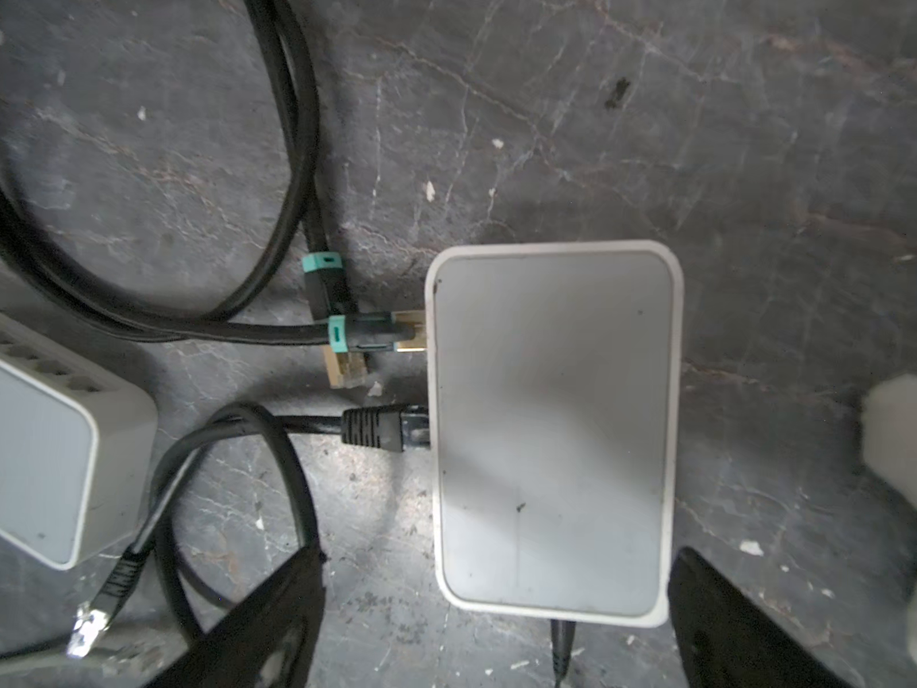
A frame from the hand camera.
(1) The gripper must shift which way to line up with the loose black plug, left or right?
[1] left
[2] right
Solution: 1
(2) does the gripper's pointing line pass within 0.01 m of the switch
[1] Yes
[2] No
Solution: 2
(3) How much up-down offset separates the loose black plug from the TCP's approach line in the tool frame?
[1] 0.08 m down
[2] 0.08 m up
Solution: 1
